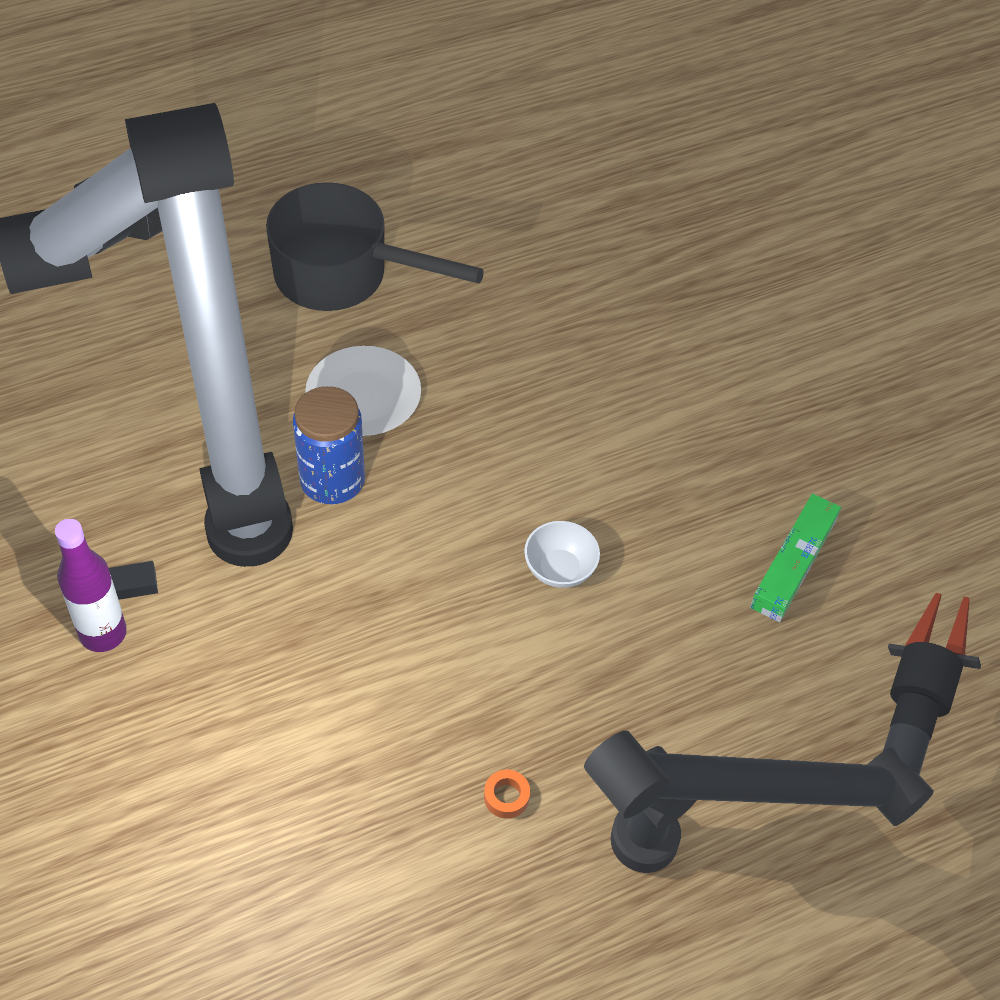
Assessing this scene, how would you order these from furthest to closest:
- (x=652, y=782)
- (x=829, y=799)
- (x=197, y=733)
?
(x=197, y=733), (x=829, y=799), (x=652, y=782)

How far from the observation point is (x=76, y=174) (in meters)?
2.45

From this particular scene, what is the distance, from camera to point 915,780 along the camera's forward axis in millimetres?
1778

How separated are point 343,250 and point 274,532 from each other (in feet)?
1.76

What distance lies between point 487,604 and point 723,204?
2.695ft

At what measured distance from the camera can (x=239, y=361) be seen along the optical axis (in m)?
1.82

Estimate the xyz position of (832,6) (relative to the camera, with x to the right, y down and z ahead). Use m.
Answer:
(0.580, -0.861, 2.750)

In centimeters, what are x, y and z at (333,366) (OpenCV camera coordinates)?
(-23.6, -18.9, 223.0)

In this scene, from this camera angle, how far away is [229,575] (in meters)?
2.04

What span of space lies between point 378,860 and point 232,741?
0.773 feet

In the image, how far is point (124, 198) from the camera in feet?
5.44

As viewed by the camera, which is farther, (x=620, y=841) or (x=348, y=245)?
(x=348, y=245)

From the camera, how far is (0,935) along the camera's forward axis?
176.1 cm

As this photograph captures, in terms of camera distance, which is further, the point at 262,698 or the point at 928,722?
the point at 262,698

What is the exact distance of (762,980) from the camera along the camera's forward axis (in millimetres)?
1763

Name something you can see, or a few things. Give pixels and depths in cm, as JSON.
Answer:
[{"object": "jar", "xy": [329, 445], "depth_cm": 199.8}, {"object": "bowl", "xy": [562, 553], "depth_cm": 207.4}]

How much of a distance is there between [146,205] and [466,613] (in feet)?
2.19

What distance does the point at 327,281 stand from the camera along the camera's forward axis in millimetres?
2251
